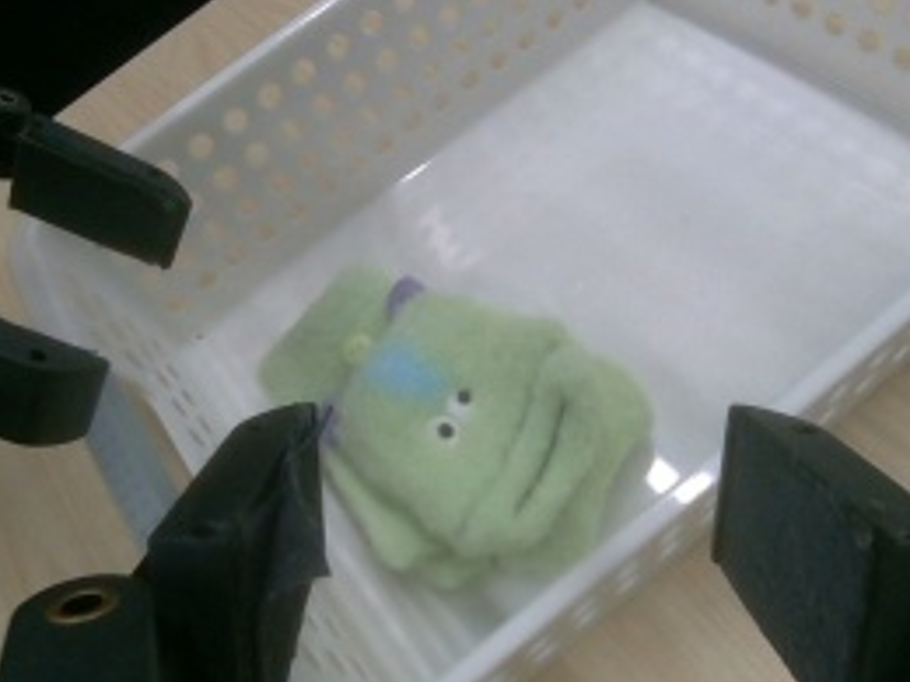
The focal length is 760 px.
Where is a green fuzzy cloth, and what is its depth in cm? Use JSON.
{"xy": [491, 424], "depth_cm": 21.4}
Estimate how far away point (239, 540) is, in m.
0.069
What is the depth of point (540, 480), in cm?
20.2
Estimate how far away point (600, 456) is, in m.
0.206
